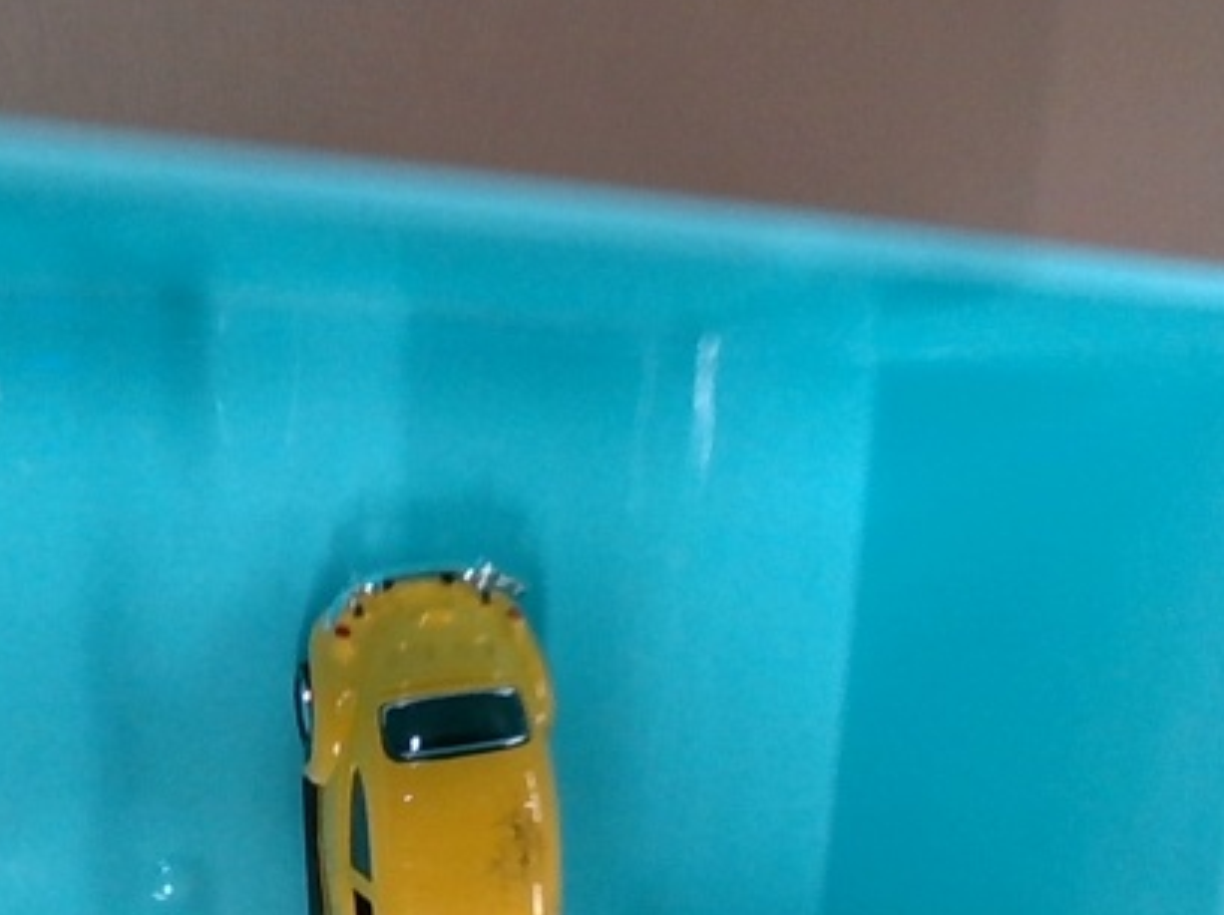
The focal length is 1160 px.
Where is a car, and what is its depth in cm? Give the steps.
Location: (435, 877)
Endpoints: (308, 849), (559, 836)
Apparent span = sqrt((559 - 308)^2 + (849 - 836)^2) = 251 px
Actual span: about 4.5 cm
Distance from the camera = focal length * actual span / apparent span = 1160 * 4.5 / 251 = 20.8 cm
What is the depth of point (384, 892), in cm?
19.2
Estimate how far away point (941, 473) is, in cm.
23.5
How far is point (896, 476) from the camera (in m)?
0.247
